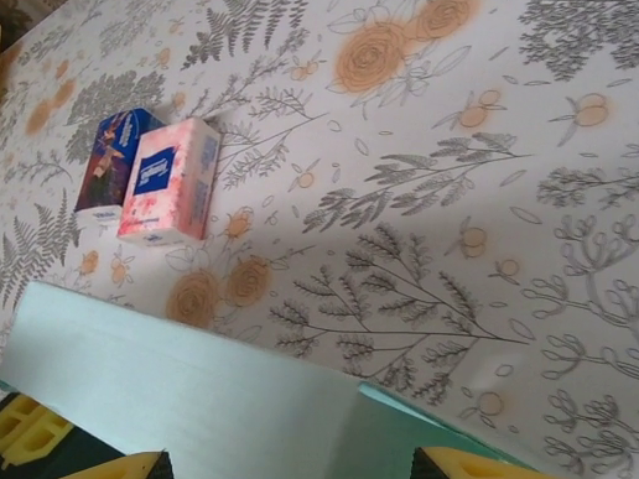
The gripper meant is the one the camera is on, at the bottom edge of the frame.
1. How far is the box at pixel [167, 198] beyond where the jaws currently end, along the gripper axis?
About 20.7 centimeters.
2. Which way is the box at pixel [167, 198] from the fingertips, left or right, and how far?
Probably 7.0 centimeters to the left.
